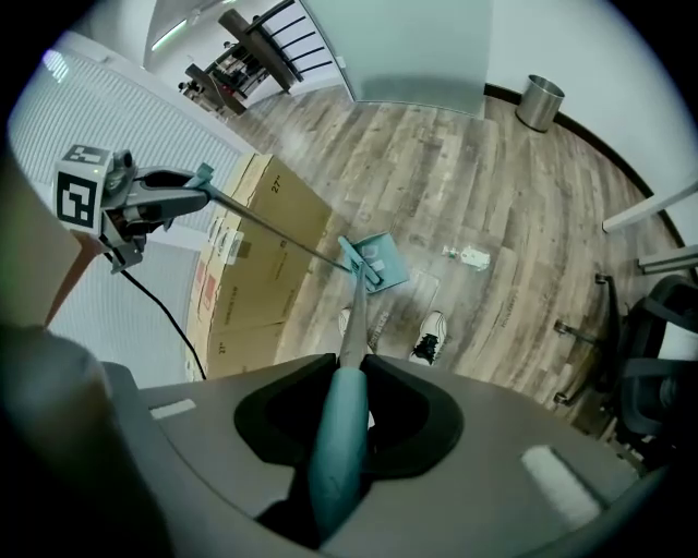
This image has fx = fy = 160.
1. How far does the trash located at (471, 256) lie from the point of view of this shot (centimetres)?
57.6
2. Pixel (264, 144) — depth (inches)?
49.3
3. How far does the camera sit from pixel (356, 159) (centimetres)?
85.0
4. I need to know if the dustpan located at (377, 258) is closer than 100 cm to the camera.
yes
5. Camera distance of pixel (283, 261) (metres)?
0.696
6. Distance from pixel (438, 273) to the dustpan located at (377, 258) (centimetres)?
27.4
